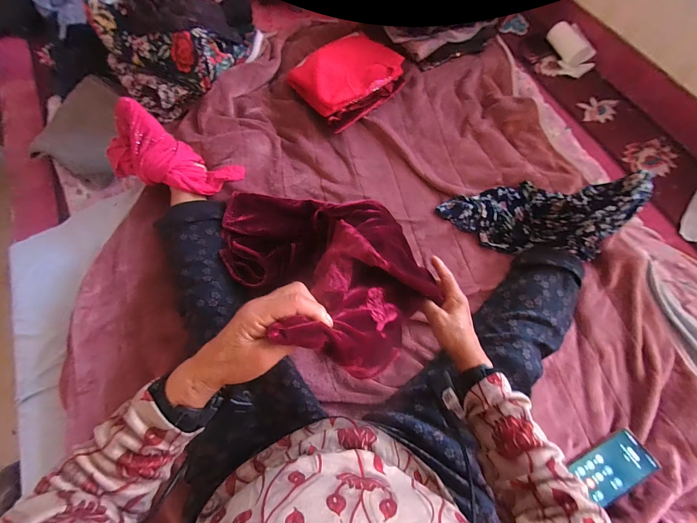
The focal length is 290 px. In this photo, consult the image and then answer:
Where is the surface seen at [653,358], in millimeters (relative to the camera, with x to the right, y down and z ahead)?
(647, 205, 624)

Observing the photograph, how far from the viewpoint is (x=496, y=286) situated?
67.3cm

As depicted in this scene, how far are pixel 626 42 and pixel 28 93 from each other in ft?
6.01

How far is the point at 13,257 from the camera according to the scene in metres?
0.66

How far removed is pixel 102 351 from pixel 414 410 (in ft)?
2.03

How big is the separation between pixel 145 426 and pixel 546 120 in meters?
1.09

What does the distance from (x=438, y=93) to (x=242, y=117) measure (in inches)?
22.27

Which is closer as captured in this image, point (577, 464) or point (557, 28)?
point (577, 464)

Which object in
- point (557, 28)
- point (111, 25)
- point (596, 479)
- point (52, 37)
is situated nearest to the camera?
point (596, 479)

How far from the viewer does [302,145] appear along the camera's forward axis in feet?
2.59

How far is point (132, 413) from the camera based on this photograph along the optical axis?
276 millimetres

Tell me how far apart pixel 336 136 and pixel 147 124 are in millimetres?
435

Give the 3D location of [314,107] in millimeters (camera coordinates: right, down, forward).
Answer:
(-91, -415, 792)

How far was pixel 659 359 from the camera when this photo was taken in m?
0.62

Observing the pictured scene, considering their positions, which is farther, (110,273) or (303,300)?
(110,273)

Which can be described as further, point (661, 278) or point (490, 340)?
point (661, 278)

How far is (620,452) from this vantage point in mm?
555

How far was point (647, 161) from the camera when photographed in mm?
839

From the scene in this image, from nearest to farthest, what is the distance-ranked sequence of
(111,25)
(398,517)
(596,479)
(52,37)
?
(398,517) < (596,479) < (111,25) < (52,37)

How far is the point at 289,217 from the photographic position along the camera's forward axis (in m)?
0.69

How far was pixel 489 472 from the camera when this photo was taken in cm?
35.1

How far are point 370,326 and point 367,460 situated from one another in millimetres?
151

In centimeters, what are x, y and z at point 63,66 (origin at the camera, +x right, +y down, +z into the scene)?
(-80.2, -54.9, 82.6)
